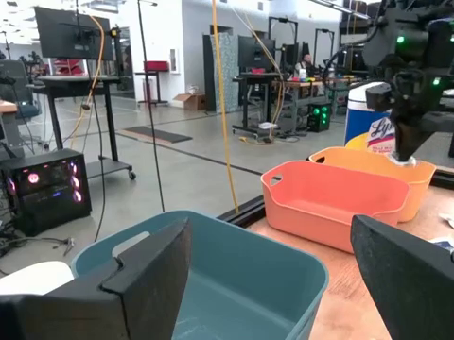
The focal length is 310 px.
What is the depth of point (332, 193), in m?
0.54
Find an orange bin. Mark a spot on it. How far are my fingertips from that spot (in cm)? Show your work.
Where the fingertips would meet: at (269, 226), depth ≈ 11.0 cm
Orange bin: at (321, 194), depth ≈ 55.7 cm
Forward = object depth - fingertip depth = 55.7 - 11.0 = 44.7 cm
Right of the fingertips ≈ 13.6 cm
Down from the fingertips ≈ 1.9 cm
Distance = √(forward² + right² + down²) = √(44.7² + 13.6² + 1.9²) = 46.8 cm
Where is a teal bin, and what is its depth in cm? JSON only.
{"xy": [255, 286], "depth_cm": 32.0}
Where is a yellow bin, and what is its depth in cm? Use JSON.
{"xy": [355, 160], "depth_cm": 64.1}
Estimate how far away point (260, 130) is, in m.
3.79
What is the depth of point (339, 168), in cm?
52.7
